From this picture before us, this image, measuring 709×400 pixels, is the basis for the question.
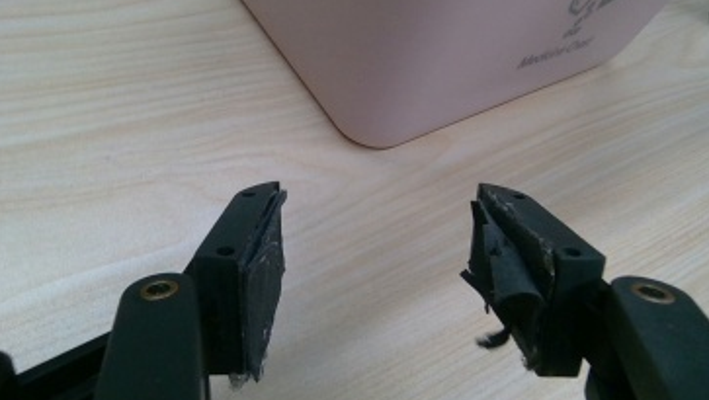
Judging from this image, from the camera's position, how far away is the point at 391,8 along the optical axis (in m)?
0.13

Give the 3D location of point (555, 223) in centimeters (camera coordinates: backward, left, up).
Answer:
(-8.5, -4.0, -0.5)

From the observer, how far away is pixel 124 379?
5.2cm

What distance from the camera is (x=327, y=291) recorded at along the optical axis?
0.15 m

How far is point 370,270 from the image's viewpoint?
0.16 m

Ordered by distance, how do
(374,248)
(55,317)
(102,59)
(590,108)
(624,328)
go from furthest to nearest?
(590,108) > (102,59) > (374,248) > (55,317) > (624,328)

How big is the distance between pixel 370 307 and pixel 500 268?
0.07 metres

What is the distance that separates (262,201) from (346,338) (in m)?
0.07

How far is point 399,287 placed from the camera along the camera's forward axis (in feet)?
0.52

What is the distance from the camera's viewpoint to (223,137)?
177 millimetres

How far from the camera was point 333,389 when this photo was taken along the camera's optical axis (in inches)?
5.26

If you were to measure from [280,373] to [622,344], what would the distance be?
99 mm

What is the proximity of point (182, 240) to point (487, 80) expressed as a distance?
143 mm

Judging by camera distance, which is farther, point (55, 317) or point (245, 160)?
point (245, 160)

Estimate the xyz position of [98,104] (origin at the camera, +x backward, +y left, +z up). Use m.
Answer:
(-0.173, 0.107, 0.040)

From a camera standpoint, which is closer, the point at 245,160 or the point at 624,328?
the point at 624,328

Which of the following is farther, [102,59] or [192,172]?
[102,59]

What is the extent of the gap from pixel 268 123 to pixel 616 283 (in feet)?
0.49

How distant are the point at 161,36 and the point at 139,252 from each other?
4.56 inches

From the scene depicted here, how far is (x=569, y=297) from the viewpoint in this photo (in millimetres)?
74

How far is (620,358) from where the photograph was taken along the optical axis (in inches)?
2.53

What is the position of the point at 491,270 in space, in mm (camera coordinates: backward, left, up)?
(-90, -29, -15)

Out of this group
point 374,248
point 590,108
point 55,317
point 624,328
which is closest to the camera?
point 624,328
